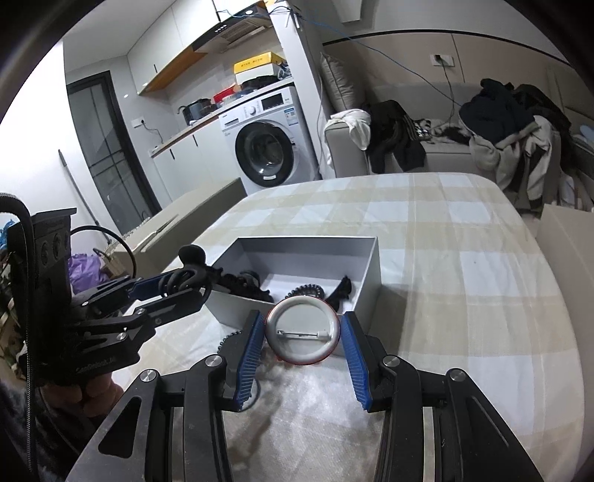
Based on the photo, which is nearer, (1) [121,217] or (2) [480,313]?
(2) [480,313]

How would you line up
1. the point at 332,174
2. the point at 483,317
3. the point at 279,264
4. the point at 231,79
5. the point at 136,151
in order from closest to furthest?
the point at 483,317 → the point at 279,264 → the point at 332,174 → the point at 231,79 → the point at 136,151

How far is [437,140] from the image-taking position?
0.957 meters

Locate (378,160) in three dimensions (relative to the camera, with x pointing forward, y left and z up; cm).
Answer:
(99.3, -36.2, 46.9)

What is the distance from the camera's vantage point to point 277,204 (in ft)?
1.774

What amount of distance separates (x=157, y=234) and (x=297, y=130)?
1.072m

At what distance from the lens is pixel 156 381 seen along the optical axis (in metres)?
0.057

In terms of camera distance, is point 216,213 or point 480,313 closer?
point 480,313

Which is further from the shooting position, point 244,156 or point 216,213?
point 244,156

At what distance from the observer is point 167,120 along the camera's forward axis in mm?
1965

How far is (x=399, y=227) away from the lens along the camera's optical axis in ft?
1.069

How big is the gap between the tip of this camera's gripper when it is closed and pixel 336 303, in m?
0.112

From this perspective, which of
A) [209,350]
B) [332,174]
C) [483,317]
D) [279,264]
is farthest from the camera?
[332,174]

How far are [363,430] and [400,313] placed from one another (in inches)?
4.72

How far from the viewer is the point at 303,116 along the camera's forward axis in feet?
3.993

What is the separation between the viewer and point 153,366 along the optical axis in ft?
0.751

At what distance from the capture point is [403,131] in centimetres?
102.4

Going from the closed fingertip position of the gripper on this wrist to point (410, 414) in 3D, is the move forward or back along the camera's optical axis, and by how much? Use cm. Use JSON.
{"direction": "back", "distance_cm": 8.2}

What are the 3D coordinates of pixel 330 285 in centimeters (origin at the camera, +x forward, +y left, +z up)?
(26.8, -3.2, -3.3)

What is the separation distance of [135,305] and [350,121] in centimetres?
112.6

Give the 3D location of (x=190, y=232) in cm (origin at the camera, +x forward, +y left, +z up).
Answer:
(58.0, 31.5, 6.9)

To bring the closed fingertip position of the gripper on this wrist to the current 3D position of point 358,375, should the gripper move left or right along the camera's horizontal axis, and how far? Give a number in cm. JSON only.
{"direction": "right", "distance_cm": 1.9}

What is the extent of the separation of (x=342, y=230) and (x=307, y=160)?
3.791ft

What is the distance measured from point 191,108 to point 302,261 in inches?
80.10

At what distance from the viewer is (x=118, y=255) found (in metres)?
0.611

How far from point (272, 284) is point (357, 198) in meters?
0.263

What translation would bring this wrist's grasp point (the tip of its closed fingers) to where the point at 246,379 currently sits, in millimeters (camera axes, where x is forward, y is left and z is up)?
(-57, 22, -8)
